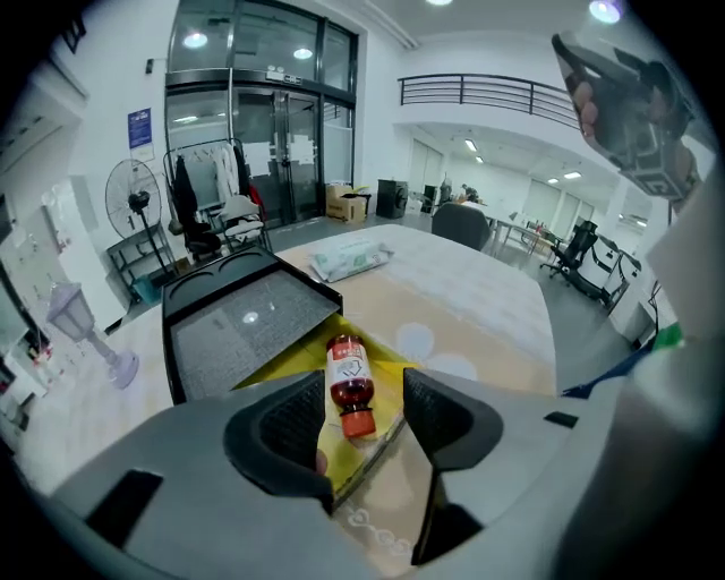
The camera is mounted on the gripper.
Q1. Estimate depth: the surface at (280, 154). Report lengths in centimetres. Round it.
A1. 263 cm

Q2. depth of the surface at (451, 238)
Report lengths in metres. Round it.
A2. 1.34 m

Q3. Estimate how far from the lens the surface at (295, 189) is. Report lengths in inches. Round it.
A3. 129 in

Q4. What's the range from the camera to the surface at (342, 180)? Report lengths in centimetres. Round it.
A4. 407 cm

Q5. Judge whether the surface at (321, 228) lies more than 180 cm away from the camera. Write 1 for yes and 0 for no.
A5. 1

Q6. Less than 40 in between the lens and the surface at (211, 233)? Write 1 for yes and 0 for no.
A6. 0

